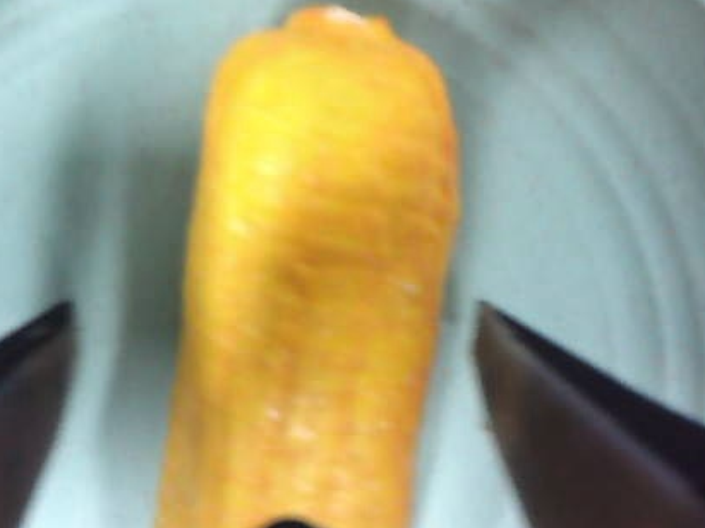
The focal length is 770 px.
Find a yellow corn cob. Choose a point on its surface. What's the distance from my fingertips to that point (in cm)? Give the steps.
Where the fingertips would meet: at (277, 321), depth ≈ 13.4 cm
Yellow corn cob: at (326, 213), depth ≈ 10.2 cm
Forward = object depth - fingertip depth = 10.2 - 13.4 = -3.2 cm
Right of the fingertips ≈ 0.7 cm
Down from the fingertips ≈ -2.0 cm
Straight-line distance = √(forward² + right² + down²) = √((-3.2)² + 0.7² + (-2.0)²) = 3.8 cm
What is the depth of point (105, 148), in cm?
13.8
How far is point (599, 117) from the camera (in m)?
0.13
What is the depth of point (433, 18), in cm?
13.4
